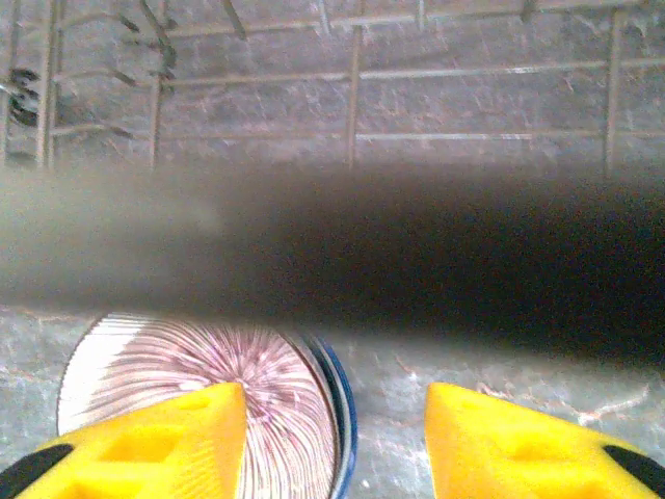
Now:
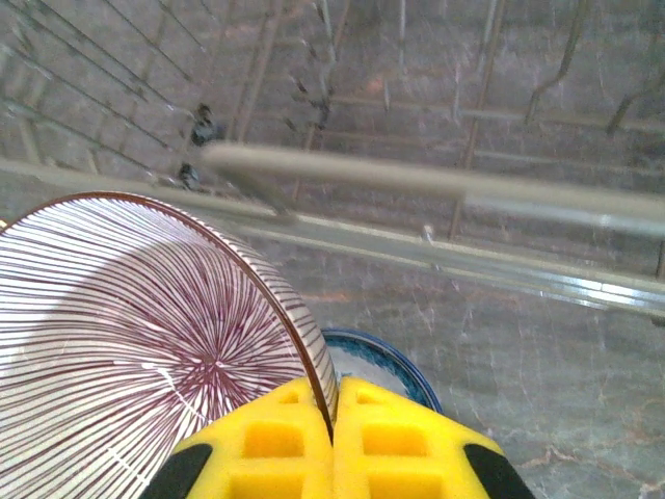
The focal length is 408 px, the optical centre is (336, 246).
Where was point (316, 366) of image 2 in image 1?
moved
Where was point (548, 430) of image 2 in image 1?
[478, 367]
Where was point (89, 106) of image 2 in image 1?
out of view
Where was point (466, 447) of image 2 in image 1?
on the gripper
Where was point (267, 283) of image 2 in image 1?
moved
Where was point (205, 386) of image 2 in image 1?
out of view
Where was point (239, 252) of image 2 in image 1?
moved
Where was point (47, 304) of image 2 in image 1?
out of view
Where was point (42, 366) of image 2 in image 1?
out of view
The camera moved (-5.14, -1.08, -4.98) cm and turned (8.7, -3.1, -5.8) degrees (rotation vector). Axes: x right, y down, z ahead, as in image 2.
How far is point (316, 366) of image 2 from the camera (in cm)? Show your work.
Match in image 1: it moved, so can't triangulate
Depth ≈ 7.7 cm
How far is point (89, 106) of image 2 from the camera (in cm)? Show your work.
Match in image 1: out of view, so can't triangulate
Depth ≈ 40.6 cm
